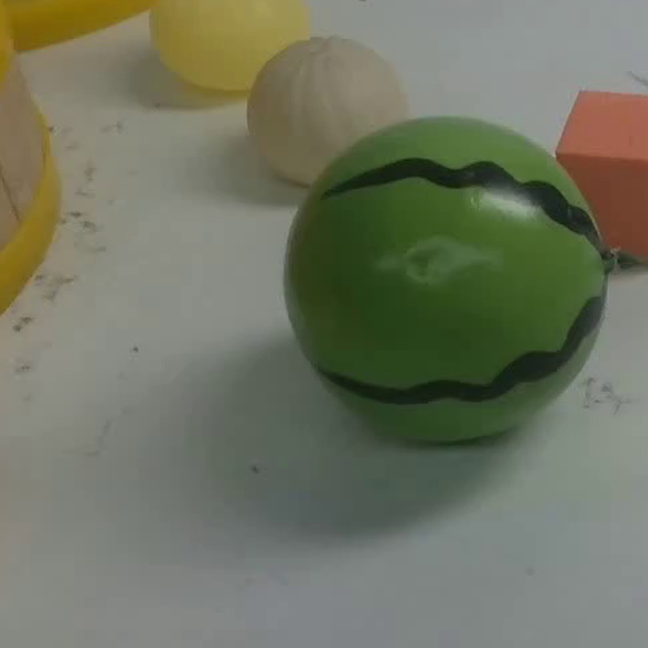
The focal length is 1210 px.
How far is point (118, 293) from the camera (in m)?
0.35
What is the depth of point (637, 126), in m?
0.33
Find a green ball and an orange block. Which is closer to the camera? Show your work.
Green ball: pixel (444, 244), depth ≈ 24.8 cm
Orange block: pixel (623, 154), depth ≈ 31.8 cm
Comparison: 24.8 < 31.8
Closer: green ball
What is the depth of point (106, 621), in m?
0.27
